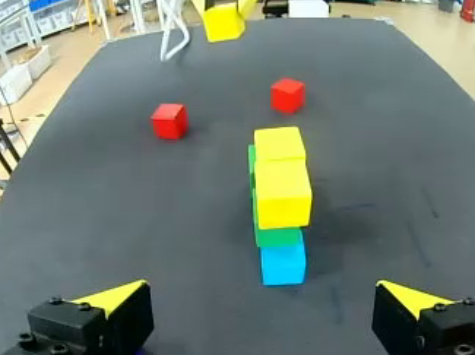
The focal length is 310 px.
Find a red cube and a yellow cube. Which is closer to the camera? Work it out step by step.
Red cube: pixel (288, 94), depth ≈ 35.3 cm
Yellow cube: pixel (282, 181), depth ≈ 17.4 cm
Depths: 17.4 < 35.3
Answer: yellow cube
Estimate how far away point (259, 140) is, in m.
0.196
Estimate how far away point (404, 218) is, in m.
0.259
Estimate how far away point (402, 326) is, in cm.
7.7
